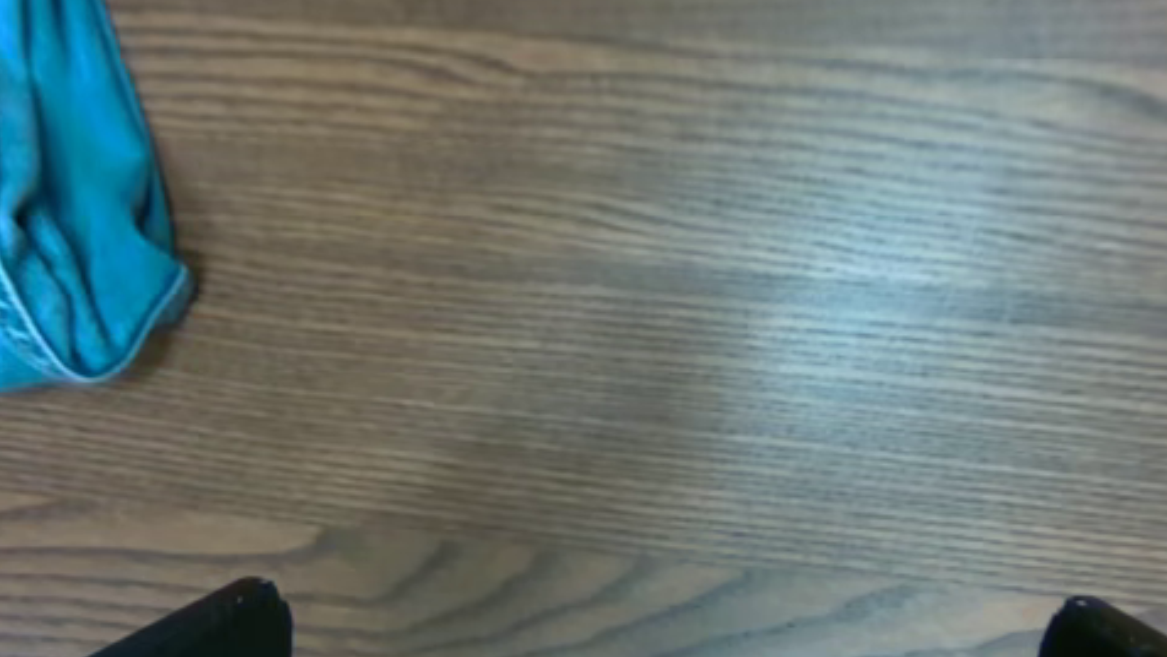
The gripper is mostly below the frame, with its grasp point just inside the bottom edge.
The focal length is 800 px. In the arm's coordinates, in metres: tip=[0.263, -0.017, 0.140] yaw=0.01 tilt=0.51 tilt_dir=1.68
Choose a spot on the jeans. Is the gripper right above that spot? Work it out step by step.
Jeans: at (35, 270)
Going straight down, the gripper lands at: (693, 483)
Error right in the picture ≈ -0.183 m
Error up in the picture ≈ 0.059 m
Picture right, in the arm's axes = (cos(yaw), sin(yaw)) = (cos(0.01), sin(0.01)) = (1.000, 0.010)
Picture up, in the arm's axes = (-sin(yaw), cos(yaw)) = (-0.010, 1.000)
Move = error right × picture right + error up × picture up = -0.183 × (1.000, 0.010) + 0.059 × (-0.010, 1.000) = (-0.184, 0.057) m
Goal = tip + move = (0.263, -0.017) + (-0.184, 0.057) = (0.079, 0.040) m
Distance to move = √((-0.184)² + 0.057²) = 0.193 m
Lined up (within 0.02 m)? 0.193 ≥ 0.02, so no
